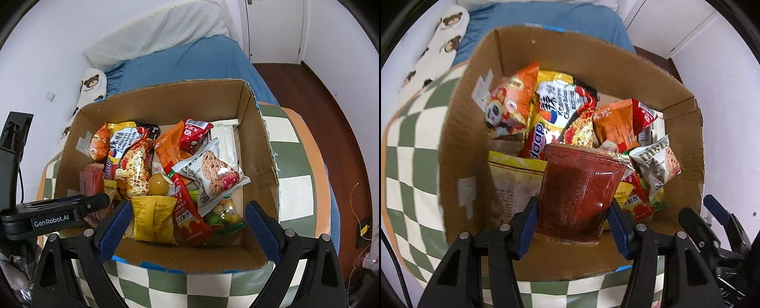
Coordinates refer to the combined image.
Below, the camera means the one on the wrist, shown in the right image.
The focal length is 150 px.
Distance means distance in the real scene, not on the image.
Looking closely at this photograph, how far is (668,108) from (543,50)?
261mm

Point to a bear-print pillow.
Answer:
(440,45)

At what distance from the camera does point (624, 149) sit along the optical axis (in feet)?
0.69

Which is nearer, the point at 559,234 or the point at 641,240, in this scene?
the point at 641,240

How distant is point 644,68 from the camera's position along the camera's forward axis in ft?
0.51

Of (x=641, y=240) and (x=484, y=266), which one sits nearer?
(x=641, y=240)

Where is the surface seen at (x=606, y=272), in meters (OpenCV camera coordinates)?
(0.033, 0.110, 0.109)

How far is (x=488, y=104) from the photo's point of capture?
15.2 centimetres

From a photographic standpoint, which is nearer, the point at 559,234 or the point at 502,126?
the point at 559,234

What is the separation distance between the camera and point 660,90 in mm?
194

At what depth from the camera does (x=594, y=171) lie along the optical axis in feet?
0.33

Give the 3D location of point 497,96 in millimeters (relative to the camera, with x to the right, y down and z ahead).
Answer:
(-87, -75, 141)

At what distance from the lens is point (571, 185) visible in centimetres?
10.0

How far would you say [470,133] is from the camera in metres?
0.13

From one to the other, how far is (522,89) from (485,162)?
113 mm

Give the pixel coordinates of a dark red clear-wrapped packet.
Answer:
[577,192]

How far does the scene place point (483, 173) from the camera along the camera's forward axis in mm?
174

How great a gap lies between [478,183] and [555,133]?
12.0cm

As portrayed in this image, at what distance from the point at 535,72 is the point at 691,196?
31.0 centimetres

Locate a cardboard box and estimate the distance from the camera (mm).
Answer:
(561,50), 139 mm
